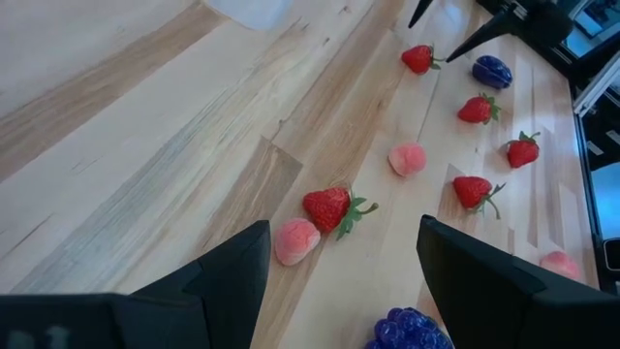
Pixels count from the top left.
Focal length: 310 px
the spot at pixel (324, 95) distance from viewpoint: 11.8 in
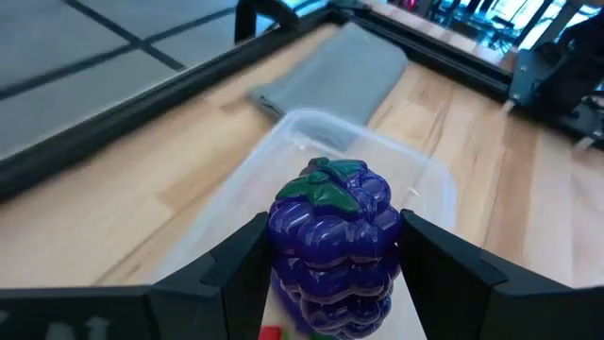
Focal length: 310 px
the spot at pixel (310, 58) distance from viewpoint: 15.6 in
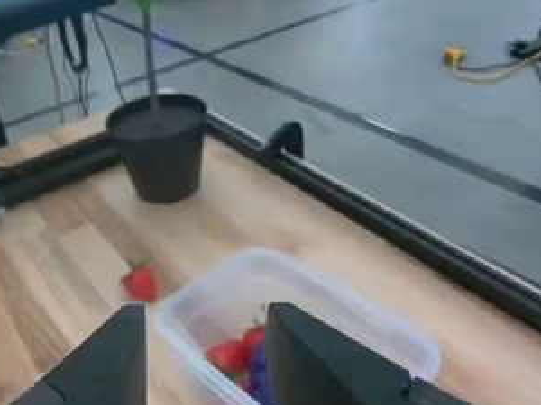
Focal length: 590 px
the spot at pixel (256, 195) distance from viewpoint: 27.9 in
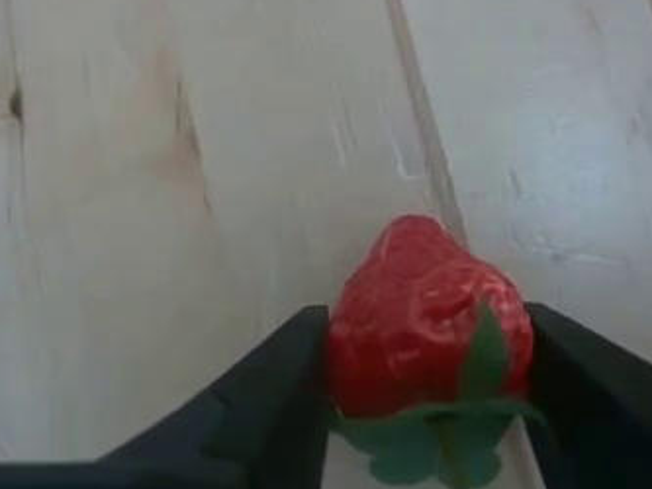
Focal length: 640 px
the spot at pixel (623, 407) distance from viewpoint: 2.6 in
